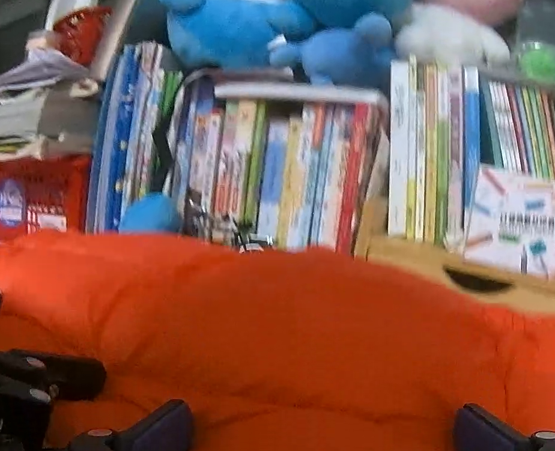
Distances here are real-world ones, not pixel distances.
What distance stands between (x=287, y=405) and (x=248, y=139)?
423 mm

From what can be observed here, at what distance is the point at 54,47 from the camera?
57.5cm

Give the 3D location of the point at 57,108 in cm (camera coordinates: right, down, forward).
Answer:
(-28.6, -16.1, 52.5)

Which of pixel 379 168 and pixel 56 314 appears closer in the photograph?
pixel 56 314

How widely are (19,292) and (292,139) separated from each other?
1.189ft

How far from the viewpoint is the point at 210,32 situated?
504mm

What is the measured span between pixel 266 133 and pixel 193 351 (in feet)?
1.340

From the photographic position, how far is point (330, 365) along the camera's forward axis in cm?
13.0

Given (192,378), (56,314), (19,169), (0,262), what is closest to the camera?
(192,378)

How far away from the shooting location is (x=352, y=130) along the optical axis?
0.441m

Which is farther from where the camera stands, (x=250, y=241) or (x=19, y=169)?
(x=19, y=169)

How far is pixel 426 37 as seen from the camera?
0.480 meters

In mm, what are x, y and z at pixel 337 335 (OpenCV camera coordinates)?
(19, 35, 139)

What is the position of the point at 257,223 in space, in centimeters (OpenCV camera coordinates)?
(-2.4, -0.2, 53.6)

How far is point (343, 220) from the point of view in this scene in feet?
1.495

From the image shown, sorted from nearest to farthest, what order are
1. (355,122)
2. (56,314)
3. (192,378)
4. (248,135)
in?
(192,378), (56,314), (355,122), (248,135)

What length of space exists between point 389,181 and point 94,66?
0.407 metres

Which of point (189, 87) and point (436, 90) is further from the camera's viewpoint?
point (189, 87)

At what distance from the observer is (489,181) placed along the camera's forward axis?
15.18 inches

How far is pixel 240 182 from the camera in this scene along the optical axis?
0.526 m

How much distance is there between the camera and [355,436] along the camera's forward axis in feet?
0.362

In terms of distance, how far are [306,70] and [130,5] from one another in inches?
9.84

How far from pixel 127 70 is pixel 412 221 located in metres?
0.394
